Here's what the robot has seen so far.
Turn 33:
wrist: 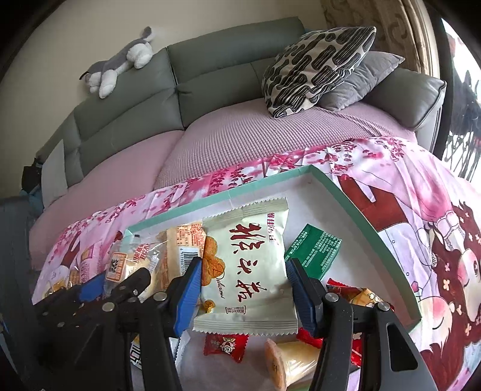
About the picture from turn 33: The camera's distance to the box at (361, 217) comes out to 163 mm.
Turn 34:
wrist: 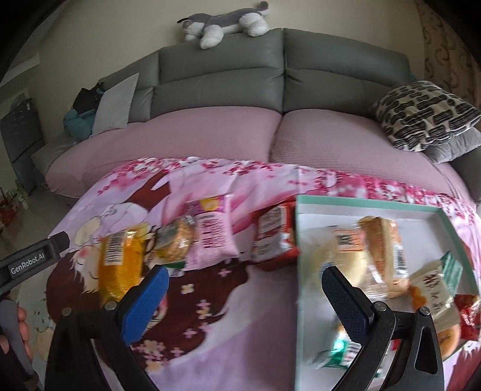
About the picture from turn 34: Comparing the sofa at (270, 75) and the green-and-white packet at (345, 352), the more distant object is the sofa.
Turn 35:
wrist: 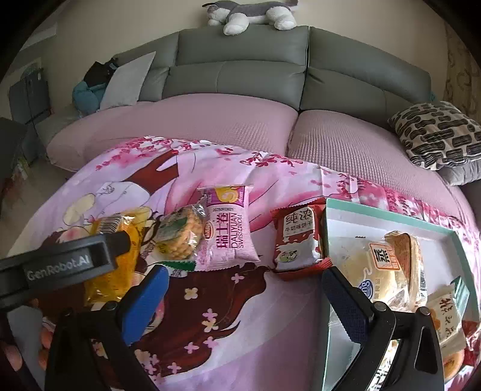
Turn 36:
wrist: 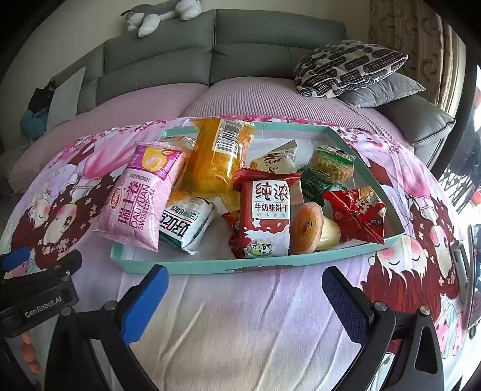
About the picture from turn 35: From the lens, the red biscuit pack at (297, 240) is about 155 mm away.
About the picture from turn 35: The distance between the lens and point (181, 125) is 440 mm.
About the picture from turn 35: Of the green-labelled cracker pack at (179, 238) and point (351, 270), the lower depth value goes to point (351, 270).
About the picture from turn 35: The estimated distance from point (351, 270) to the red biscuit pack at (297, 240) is 54 mm.
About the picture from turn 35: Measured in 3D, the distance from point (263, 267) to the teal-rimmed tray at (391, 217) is 179 mm.
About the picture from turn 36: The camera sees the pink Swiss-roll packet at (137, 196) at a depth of 125 mm.
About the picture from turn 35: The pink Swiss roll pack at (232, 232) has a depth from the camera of 161 mm.
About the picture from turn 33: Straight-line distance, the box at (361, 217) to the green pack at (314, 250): 65 mm.
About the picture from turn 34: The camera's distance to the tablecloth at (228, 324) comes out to 150 mm.
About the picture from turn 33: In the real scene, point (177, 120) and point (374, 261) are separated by 959 mm, point to point.
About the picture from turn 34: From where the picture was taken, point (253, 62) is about 722 mm away.
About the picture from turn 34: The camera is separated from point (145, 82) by 872 mm.
